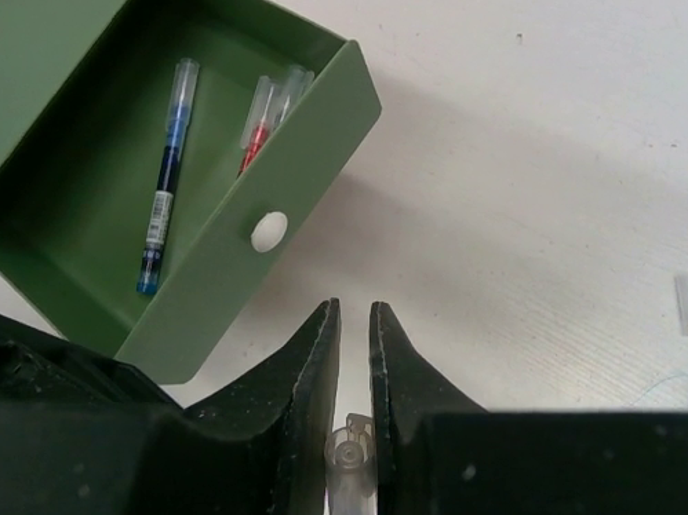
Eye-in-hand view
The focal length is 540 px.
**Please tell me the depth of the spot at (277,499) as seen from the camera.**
It's 0.065 m away.

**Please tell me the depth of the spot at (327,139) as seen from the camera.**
It's 0.265 m away.

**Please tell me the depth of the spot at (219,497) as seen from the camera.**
It's 0.052 m away.

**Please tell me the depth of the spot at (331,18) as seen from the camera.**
It's 0.507 m away.

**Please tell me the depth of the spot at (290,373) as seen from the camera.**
It's 0.094 m away.

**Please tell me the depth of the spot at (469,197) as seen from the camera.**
It's 0.415 m away.

